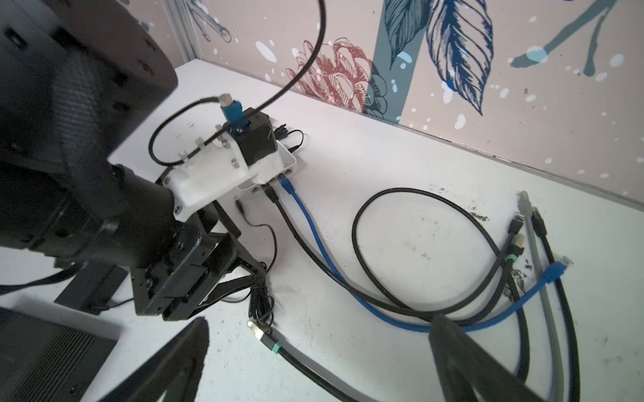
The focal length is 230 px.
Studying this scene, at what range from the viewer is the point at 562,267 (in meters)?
0.265

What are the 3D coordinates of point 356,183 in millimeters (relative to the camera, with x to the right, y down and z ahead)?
(59, -22, 375)

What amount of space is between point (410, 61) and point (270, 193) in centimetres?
35.3

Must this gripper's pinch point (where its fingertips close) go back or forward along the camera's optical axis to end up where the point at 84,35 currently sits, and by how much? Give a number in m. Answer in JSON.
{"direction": "back", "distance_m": 0.018}

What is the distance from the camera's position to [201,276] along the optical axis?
0.529 feet

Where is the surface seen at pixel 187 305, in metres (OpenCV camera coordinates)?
(-0.095, 0.073, 0.161)

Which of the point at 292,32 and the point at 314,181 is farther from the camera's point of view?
the point at 292,32

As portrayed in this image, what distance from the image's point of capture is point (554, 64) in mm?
339

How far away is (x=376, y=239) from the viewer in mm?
315

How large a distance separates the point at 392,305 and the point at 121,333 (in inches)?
11.82

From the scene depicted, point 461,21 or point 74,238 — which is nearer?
point 74,238

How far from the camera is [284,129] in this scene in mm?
442

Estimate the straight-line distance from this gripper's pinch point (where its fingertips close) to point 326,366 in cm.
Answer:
17.2

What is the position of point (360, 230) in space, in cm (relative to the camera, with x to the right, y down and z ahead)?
(5.6, 4.4, 32.3)

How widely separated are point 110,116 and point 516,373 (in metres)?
0.369

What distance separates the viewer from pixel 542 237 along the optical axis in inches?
12.35

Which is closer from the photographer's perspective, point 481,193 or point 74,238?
point 74,238

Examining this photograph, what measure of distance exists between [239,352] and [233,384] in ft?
0.080

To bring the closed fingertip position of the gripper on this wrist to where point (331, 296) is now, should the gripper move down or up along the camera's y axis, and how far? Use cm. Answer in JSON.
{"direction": "down", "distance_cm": 6.0}

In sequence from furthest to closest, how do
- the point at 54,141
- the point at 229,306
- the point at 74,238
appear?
the point at 229,306 > the point at 74,238 > the point at 54,141

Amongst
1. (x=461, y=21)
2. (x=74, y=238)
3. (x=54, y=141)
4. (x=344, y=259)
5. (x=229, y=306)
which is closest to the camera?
(x=54, y=141)

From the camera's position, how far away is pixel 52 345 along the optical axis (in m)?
0.213

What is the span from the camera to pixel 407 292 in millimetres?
273

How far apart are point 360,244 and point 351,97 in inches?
14.05

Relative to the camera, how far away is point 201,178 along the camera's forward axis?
165mm

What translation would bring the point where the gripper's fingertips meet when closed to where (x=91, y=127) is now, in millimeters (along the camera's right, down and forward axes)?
(-89, -76, -6)

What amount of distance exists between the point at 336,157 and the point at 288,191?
0.371 ft
